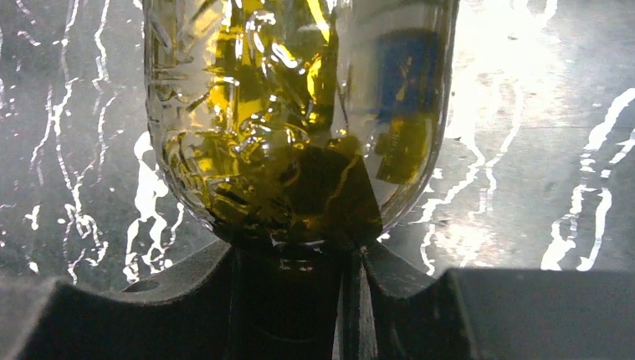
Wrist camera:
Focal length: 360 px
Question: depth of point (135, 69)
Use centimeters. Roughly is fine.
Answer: About 18 cm

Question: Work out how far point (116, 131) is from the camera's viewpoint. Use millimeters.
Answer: About 190 mm

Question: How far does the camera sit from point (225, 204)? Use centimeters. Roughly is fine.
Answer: About 7 cm

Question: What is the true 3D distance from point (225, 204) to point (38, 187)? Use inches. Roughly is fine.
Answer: About 8 in

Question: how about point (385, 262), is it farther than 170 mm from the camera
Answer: No

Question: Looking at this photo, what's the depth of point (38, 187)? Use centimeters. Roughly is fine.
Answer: About 21 cm

